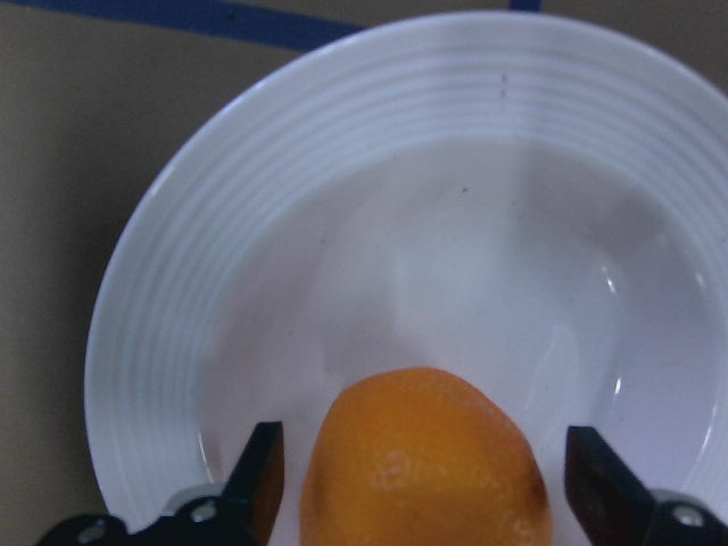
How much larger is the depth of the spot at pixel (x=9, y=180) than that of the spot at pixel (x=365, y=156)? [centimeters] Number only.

2.3

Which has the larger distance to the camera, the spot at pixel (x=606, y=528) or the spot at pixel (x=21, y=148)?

spot at pixel (x=21, y=148)

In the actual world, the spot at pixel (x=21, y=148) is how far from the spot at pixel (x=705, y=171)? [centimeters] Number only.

19.7

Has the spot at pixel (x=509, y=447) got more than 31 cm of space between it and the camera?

nope

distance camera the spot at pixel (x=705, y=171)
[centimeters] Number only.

14.2

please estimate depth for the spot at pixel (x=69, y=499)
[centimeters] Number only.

19.2

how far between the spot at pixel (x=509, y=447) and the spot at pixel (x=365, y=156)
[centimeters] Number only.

8.4

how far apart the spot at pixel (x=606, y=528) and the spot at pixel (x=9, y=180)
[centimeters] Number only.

19.1

